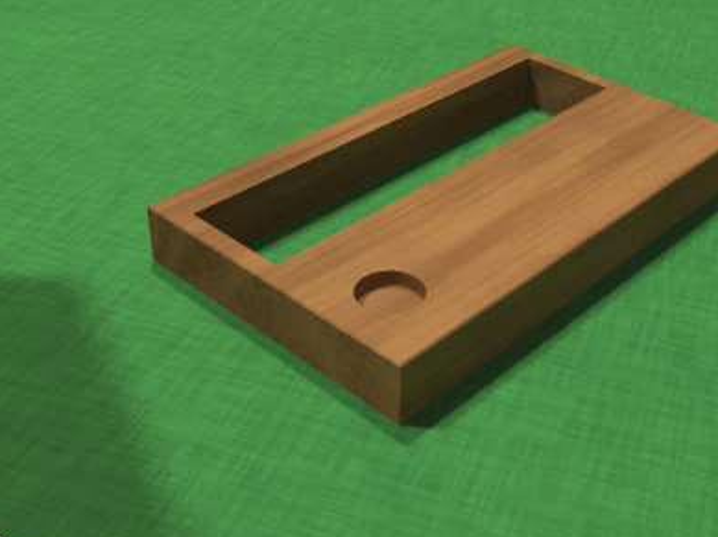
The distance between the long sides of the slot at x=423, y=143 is 1.2 inches.
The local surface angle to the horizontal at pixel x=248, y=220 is 90 deg.
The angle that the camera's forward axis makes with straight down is 55 deg.
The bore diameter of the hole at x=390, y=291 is 0.6 inches.
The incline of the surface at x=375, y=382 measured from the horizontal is 90 deg.
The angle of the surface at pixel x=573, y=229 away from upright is 90 deg.
